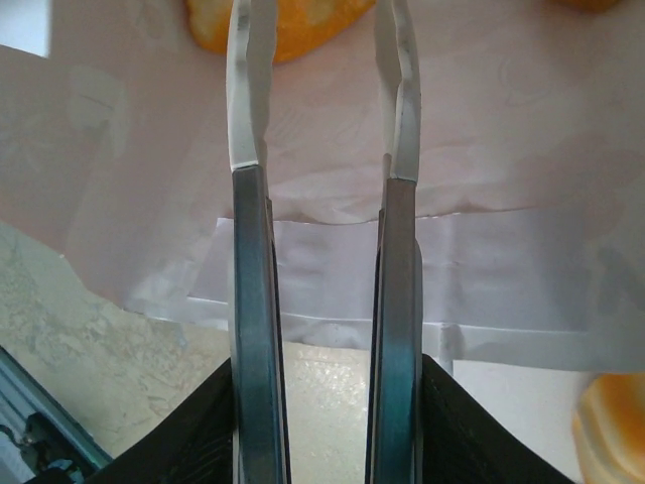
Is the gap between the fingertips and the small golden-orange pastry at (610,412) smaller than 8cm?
no
